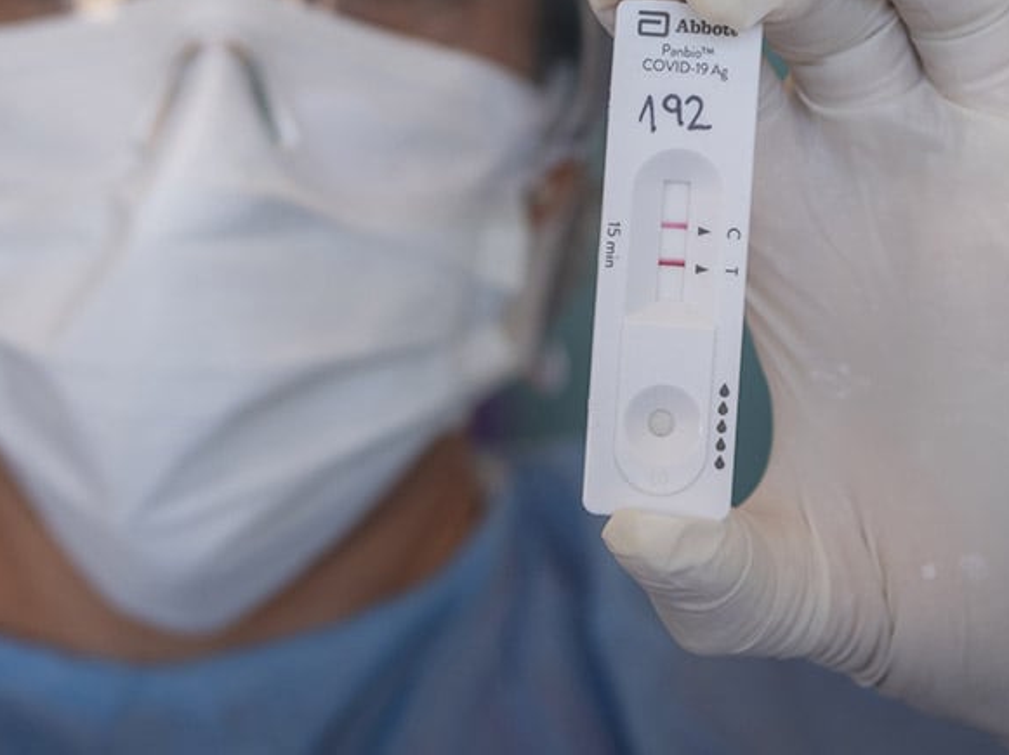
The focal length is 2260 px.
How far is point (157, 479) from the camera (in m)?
0.417
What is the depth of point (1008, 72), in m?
0.330
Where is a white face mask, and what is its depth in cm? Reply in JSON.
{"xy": [207, 269], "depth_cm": 41.9}
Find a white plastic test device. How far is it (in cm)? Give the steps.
Location: (671, 261)
Endpoints: (657, 509), (686, 6)
Span in the image = √((686 - 657)² + (509 - 6)²) = 504 px
Physical span ≈ 7.0 cm
Distance = focal length · physical span / span in the image = 2260 · 7.0 / 504 = 31.4 cm
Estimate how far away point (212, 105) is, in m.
0.424
